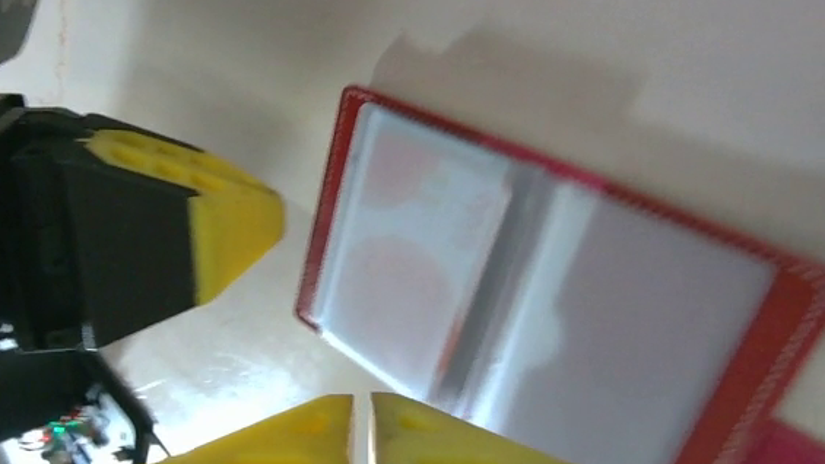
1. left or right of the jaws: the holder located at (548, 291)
right
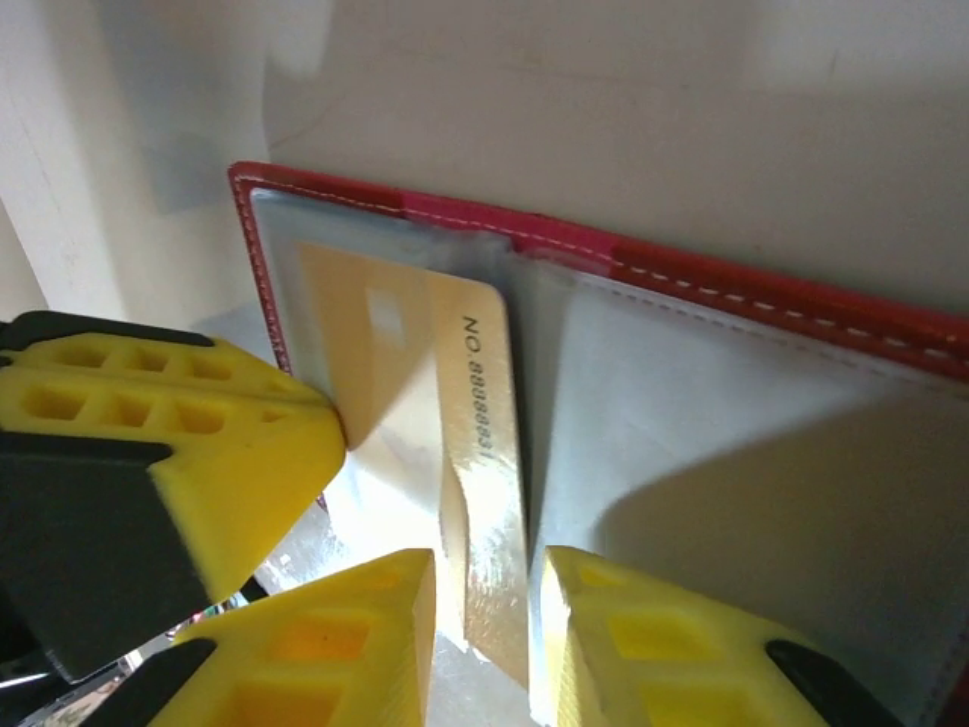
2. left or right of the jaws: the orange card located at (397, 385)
left
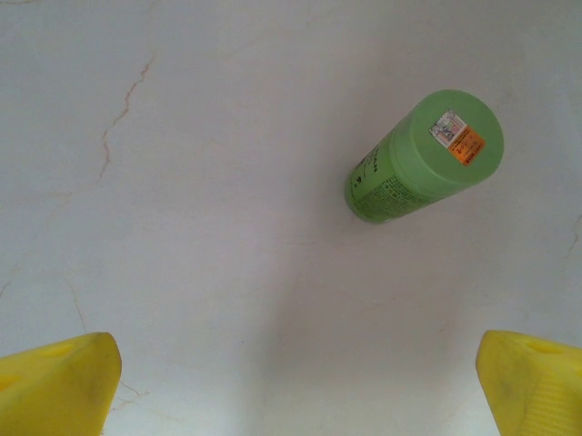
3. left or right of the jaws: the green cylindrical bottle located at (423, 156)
right
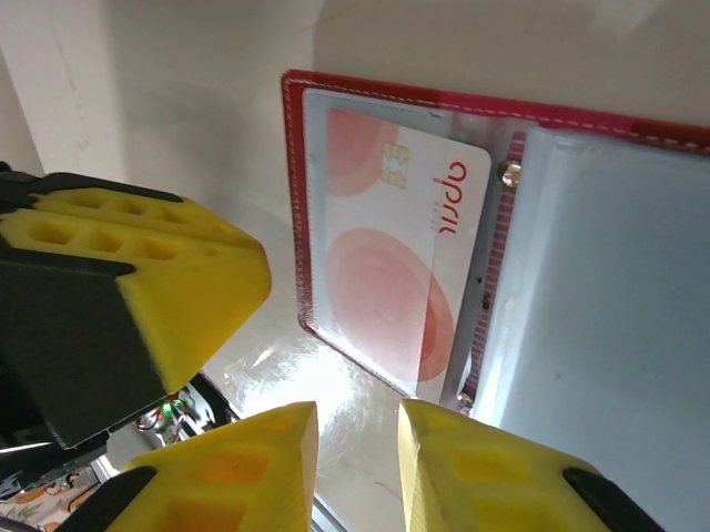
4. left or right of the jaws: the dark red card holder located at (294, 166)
left
